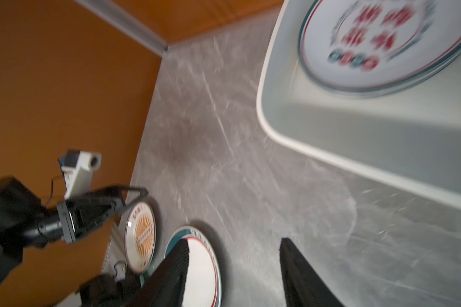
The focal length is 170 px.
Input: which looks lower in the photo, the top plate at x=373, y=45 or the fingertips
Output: The fingertips
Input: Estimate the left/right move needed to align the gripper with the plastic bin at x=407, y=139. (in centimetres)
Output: Right by 23.0 cm
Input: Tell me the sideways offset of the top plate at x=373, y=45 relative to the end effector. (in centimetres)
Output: Right by 20.0 cm
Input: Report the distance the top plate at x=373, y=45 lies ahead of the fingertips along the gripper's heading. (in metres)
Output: 0.215 m
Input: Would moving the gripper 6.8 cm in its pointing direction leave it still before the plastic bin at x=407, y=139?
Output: Yes
